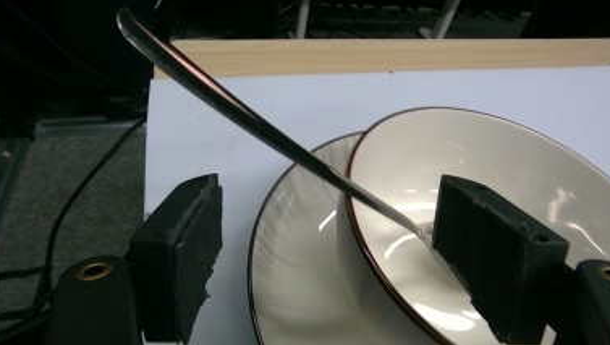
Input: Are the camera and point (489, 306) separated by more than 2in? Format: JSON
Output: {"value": true}
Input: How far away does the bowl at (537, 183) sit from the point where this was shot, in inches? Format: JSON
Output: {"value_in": 6.2}
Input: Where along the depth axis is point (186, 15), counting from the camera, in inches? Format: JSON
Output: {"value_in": 54.6}
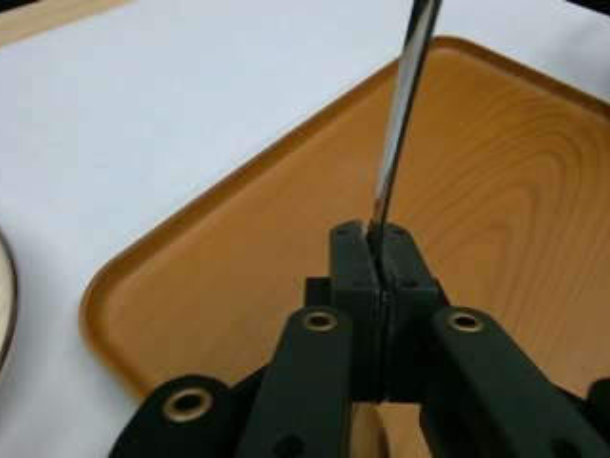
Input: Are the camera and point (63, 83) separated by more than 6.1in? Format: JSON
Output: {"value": true}
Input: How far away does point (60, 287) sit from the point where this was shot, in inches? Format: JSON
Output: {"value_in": 8.6}
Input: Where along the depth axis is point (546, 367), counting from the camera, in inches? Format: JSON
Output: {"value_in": 7.8}
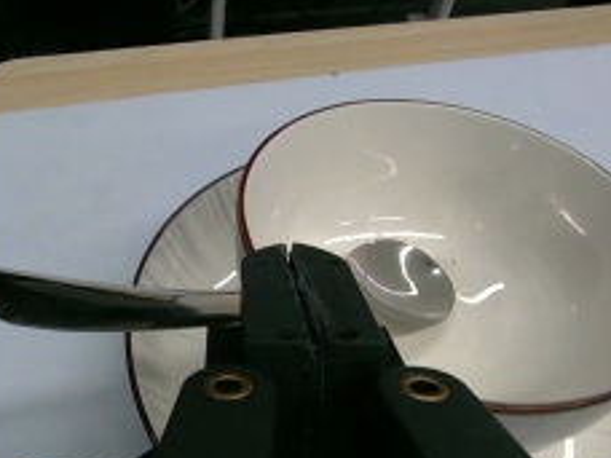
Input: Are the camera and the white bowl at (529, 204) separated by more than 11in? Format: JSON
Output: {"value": false}
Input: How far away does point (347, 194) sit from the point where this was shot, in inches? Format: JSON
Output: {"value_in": 7.9}
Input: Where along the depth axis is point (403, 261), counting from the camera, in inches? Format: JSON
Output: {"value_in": 7.8}
